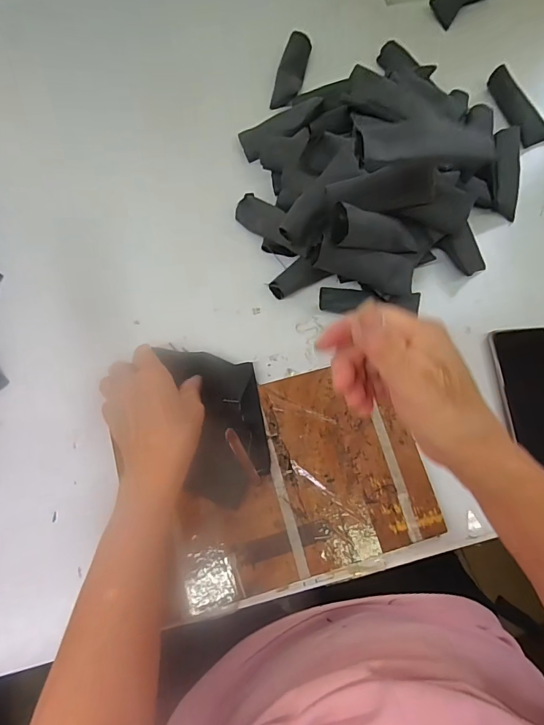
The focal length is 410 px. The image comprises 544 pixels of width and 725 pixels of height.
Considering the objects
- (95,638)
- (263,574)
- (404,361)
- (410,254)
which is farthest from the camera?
(410,254)

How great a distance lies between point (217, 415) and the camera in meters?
0.374

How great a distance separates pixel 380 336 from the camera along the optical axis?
22.6 cm

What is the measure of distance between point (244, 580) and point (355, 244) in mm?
313

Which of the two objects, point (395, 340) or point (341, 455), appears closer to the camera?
point (395, 340)

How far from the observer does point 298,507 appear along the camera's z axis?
366 mm

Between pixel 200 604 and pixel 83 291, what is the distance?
1.092 ft

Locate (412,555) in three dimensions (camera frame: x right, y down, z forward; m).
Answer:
(0.127, 0.174, 0.363)

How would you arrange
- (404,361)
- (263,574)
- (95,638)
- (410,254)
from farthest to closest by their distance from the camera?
(410,254) > (263,574) > (95,638) > (404,361)

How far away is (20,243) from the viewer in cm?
47.5

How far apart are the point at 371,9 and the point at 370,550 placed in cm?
72.5

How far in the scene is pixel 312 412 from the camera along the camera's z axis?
1.299 ft

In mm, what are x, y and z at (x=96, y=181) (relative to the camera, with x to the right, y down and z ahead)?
(-213, -220, 517)

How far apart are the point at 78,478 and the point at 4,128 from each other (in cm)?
46.2

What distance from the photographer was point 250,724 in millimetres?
280

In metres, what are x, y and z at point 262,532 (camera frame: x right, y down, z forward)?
(-0.008, 0.152, 0.360)

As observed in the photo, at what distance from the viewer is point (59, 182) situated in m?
0.513

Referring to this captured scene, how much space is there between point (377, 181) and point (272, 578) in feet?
1.231

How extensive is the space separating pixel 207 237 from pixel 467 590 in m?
0.512

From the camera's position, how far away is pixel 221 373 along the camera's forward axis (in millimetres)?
397

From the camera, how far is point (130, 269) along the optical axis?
46.2 cm

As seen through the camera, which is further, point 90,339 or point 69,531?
point 90,339

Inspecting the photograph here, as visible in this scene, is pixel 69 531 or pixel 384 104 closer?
pixel 69 531
